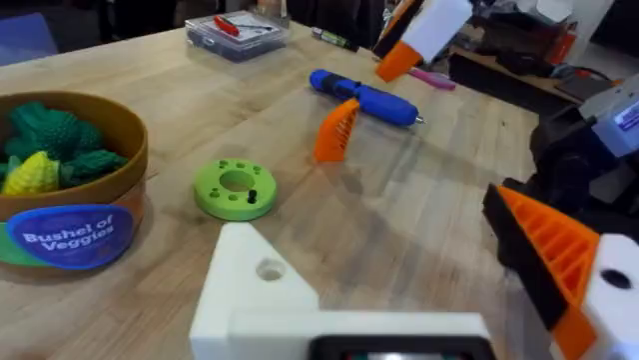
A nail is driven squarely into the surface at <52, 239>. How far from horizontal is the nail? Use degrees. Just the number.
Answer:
5
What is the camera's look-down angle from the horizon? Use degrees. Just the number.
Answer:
36
